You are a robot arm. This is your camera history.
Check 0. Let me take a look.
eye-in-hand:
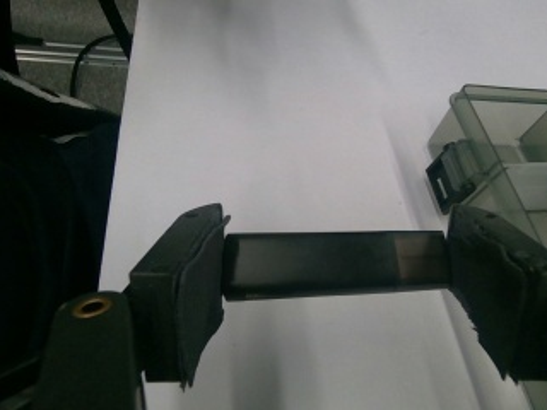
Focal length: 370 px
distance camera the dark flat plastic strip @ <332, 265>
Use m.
0.084 m
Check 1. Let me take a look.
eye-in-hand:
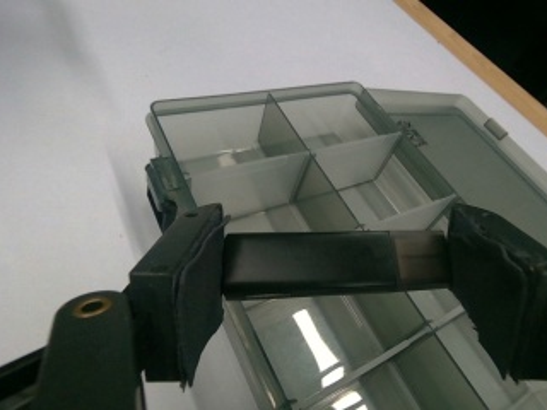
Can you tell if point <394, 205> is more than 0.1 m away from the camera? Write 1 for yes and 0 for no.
1
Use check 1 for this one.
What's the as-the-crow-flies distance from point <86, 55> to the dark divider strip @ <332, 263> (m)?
0.253 m
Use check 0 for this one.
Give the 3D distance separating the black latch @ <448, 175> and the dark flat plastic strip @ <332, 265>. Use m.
0.116 m
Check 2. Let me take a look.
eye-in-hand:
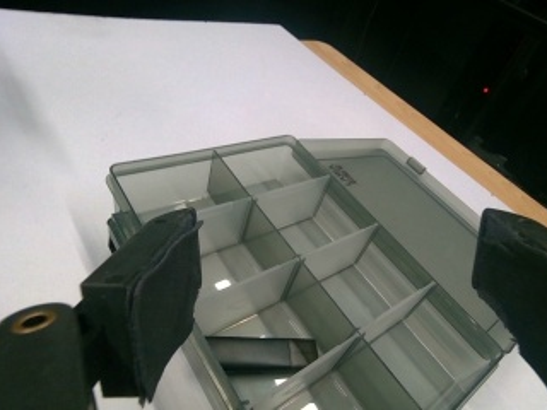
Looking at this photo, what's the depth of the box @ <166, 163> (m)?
0.230 m
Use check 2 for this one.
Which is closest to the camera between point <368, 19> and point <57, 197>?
point <57, 197>
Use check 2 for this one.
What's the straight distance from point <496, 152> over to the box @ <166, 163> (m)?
1.974 m
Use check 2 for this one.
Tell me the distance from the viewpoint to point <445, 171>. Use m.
0.382 m
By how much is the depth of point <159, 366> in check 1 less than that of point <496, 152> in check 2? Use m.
1.717 m
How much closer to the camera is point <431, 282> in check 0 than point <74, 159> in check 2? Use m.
0.186 m
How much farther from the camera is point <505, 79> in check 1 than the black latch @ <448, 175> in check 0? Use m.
0.252 m
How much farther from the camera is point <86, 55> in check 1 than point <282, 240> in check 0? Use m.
0.174 m
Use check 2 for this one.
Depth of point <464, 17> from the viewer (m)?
1.279 m
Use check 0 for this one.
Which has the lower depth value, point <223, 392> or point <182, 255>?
point <182, 255>
